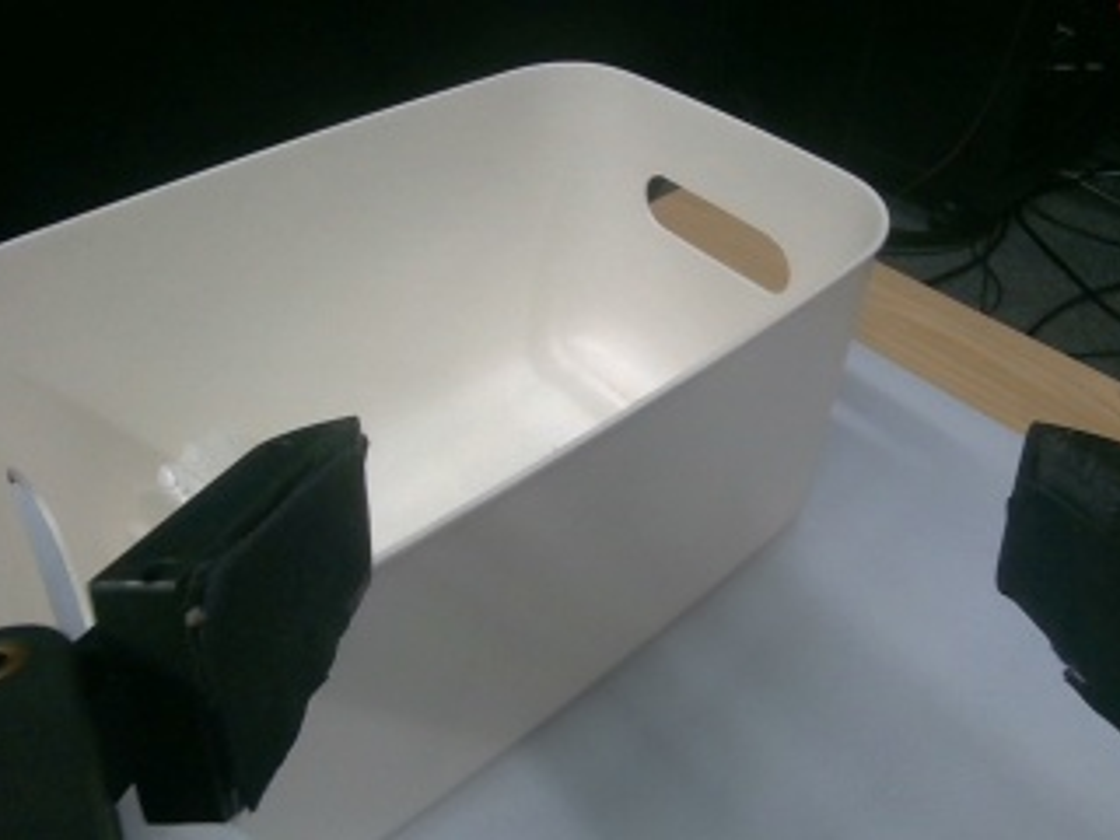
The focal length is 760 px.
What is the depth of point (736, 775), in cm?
26.0
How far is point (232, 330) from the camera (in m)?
0.296
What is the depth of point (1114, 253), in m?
1.483
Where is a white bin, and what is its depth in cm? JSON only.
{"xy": [421, 274], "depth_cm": 34.0}
